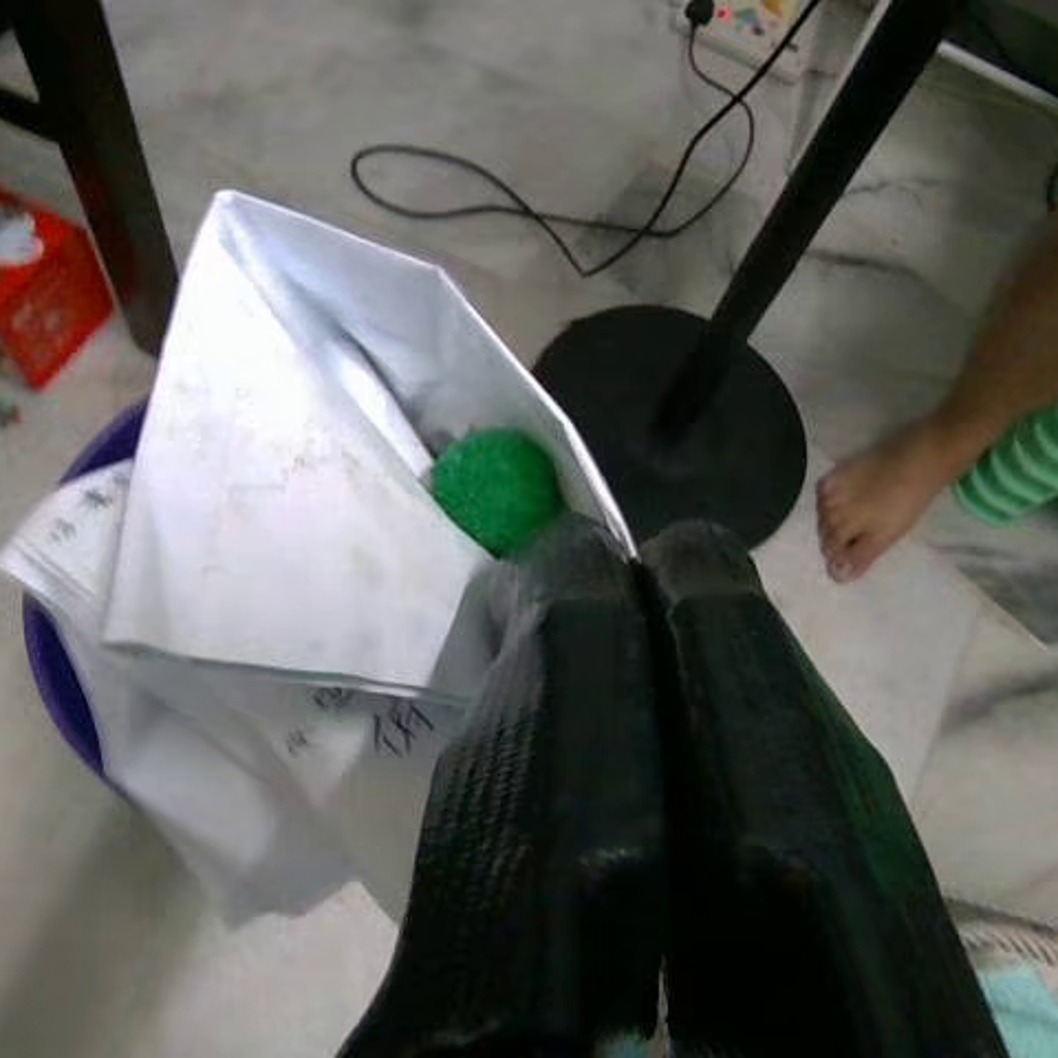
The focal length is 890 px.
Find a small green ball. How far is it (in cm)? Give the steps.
Location: (492, 488)
Endpoints: (454, 524), (541, 445)
Apparent size = sqrt((541 - 454)^2 + (524 - 445)^2) = 118 px
True size: about 1.5 cm
Depth = focal length * true size / apparent size = 890 * 1.5 / 118 = 11.3 cm
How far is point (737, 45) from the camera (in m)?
1.152
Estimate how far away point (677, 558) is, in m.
0.085
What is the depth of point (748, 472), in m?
0.884
